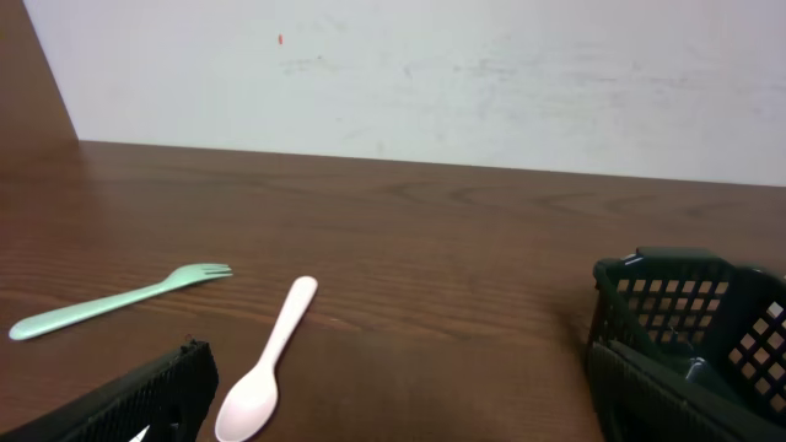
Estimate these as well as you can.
Input: Is the dark basket at (689, 307)'s pixel x-coordinate less than half the image width?
Output: no
Input: Starting at the middle of the photo, does the path to the dark basket at (689, 307) head away from or towards the left border?
Output: away from
